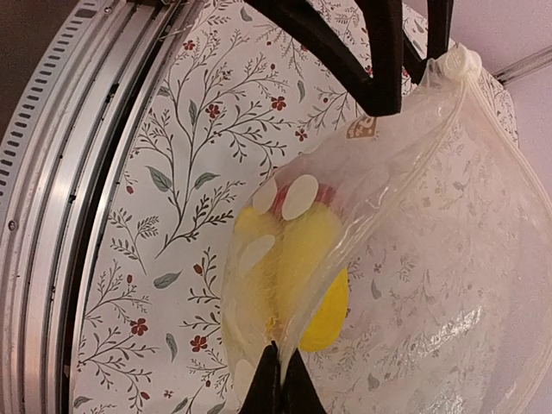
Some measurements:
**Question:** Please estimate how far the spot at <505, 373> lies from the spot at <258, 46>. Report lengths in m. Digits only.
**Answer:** 0.754

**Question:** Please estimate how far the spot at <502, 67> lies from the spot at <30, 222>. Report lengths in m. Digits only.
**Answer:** 0.989

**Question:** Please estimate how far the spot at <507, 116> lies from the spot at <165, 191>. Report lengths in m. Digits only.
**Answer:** 0.728

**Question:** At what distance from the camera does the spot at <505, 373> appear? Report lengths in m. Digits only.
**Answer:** 0.417

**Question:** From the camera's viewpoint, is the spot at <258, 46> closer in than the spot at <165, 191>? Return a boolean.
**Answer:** False

